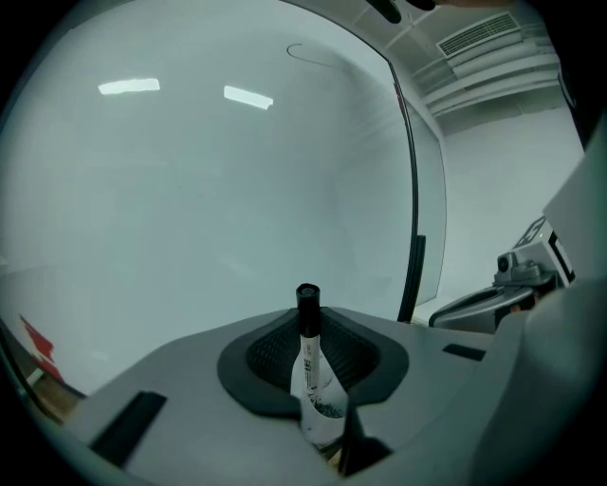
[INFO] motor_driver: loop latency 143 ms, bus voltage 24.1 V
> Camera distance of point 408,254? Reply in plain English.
I'd say 8.8 inches.
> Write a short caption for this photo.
Gripper holding a marker before a whiteboard
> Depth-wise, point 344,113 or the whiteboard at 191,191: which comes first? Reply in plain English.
The whiteboard at 191,191 is closer to the camera.
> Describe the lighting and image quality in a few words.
Cool-toned, wide-angle fisheye view with dark corners
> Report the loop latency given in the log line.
The loop latency is 143 ms.
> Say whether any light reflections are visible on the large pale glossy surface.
Yes, bright light reflections are visible on it.
